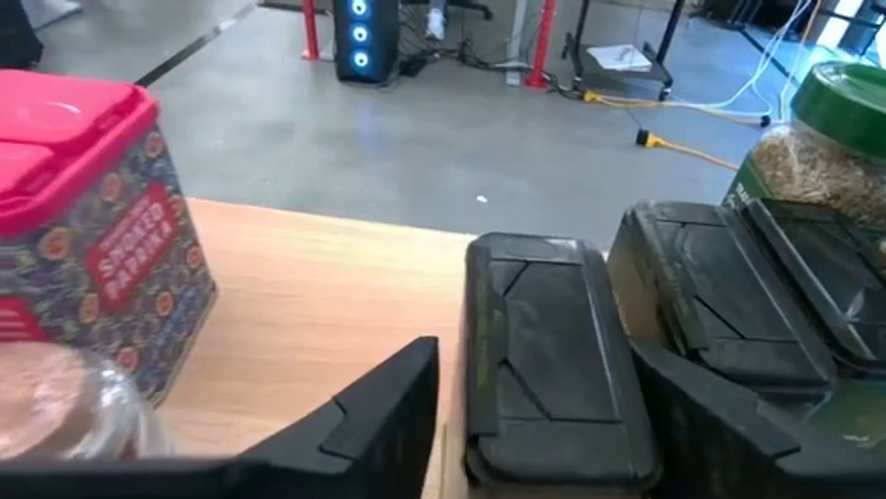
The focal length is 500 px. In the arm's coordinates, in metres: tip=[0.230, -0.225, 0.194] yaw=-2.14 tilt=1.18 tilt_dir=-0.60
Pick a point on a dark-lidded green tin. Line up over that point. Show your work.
Dark-lidded green tin: at (550, 345)
Going straight down, the gripper lands at: (534, 358)
Error right in the image ≈ -0.001 m
Error up in the image ≈ -0.012 m, ignoring height (the point only appears above the landing spot because of the viewpoint)
Image right, in the arm's axes = (cos(yaw), sin(yaw)) = (cos(-2.14), sin(-2.14)) = (-0.539, -0.842)
Image up, in the arm's axes = (-sin(yaw), cos(yaw)) = (0.842, -0.539)
Move = error right × image right + error up × image up = -0.001 × (-0.539, -0.842) + (-0.012) × (0.842, -0.539) = (-0.010, 0.007) m
Goal = tip + move = (0.230, -0.225) + (-0.010, 0.007) = (0.220, -0.218) m
Length of the move = √((-0.010)² + 0.007²) = 0.012 m
Lined up already (within 0.02 m)? 0.012 < 0.02, so yes
